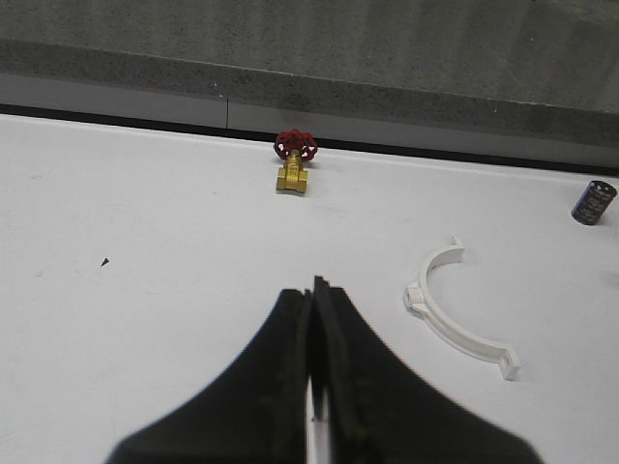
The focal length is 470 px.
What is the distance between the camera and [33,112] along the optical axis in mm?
587

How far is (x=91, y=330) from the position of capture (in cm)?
37.0

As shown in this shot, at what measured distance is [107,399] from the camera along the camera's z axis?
1.082 ft

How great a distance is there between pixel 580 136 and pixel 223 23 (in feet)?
1.575

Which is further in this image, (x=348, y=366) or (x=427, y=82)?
(x=427, y=82)

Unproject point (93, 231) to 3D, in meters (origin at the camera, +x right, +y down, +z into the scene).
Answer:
(-0.205, 0.020, 0.450)

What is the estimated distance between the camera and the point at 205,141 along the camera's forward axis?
594 millimetres

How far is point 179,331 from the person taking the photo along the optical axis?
379 mm

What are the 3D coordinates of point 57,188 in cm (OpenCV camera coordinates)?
(-26.0, -2.3, 49.2)

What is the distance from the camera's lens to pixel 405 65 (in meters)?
0.618

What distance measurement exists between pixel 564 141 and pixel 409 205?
239 mm

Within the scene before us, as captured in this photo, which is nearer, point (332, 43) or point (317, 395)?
point (317, 395)

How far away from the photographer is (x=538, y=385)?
1.261 feet

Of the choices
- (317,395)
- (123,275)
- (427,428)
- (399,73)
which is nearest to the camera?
(427,428)

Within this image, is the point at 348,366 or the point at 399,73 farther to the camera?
the point at 399,73

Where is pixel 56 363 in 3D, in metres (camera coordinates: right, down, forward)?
(-0.183, 0.111, 0.345)

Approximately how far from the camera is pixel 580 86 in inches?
24.88

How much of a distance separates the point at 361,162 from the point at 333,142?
0.048 m

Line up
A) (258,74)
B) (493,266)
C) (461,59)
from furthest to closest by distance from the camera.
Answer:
(461,59)
(258,74)
(493,266)

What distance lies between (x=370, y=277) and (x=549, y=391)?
17.1 centimetres

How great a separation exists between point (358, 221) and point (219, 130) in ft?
0.740

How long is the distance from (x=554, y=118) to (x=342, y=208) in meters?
0.292

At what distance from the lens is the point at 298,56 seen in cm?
59.8
